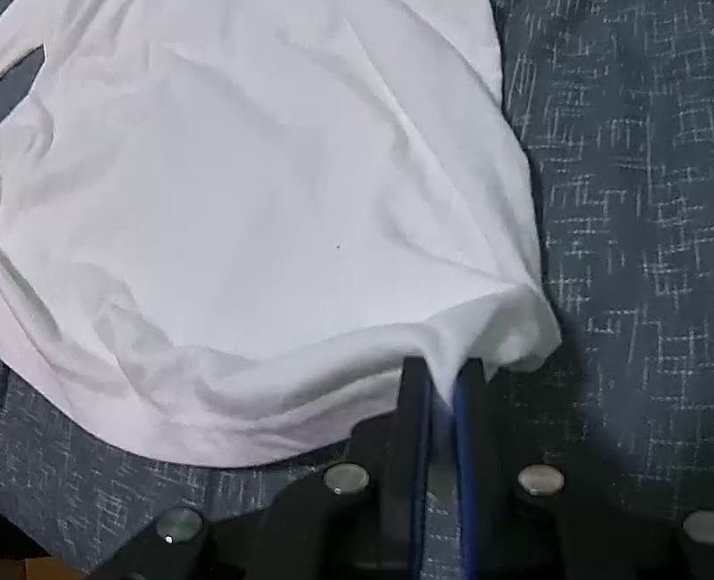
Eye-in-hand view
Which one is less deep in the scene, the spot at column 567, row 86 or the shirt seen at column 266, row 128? The spot at column 567, row 86.
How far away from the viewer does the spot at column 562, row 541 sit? 0.06 m.
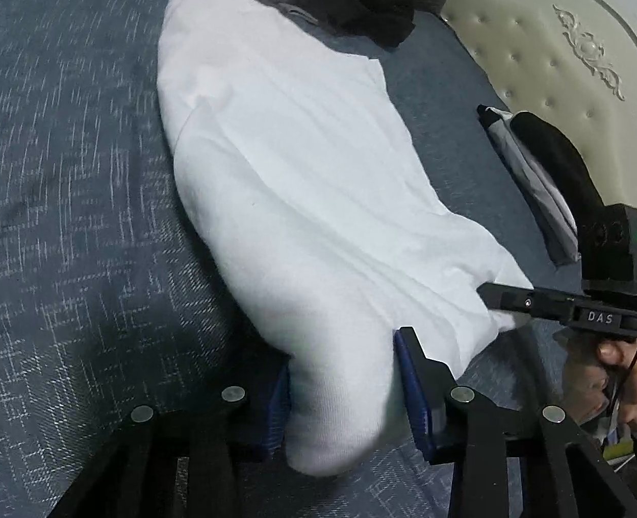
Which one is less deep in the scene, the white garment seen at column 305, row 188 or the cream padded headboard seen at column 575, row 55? The white garment.
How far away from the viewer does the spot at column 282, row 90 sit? 0.20 m.
